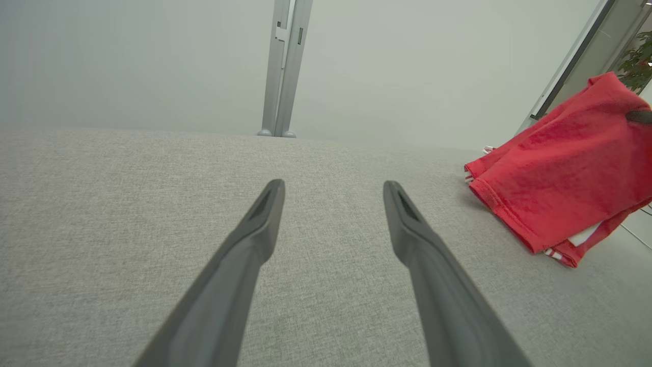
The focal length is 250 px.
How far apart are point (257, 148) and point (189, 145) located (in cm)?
8.3

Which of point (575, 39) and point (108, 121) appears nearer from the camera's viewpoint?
point (108, 121)

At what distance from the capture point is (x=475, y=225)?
298 millimetres

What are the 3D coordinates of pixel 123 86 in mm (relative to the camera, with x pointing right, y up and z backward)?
(-438, 191, -518)

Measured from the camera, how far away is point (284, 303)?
167 mm

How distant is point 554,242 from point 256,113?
0.632 m

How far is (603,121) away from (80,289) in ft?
1.653

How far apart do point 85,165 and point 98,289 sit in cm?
14.8

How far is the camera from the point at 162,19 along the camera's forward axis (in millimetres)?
476

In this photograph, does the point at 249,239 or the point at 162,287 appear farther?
the point at 162,287

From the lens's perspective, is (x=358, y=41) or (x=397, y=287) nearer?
(x=397, y=287)

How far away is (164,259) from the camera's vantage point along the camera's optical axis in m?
0.171

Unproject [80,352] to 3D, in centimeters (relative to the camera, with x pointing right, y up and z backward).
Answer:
(-12.9, -9.3, -11.9)

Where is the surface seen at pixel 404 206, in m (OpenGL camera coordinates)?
(0.029, -0.011, -0.091)

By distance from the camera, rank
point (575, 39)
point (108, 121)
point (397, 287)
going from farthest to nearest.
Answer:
point (575, 39) > point (108, 121) > point (397, 287)

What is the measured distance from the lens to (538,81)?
0.916 m

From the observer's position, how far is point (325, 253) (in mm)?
209

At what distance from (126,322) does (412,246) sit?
0.543ft

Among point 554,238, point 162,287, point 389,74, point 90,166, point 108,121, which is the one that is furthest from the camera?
point 389,74

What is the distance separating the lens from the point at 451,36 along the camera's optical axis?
698 mm

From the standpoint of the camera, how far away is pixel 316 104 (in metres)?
0.689

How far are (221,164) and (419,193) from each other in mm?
247

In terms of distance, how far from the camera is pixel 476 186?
12.71 inches
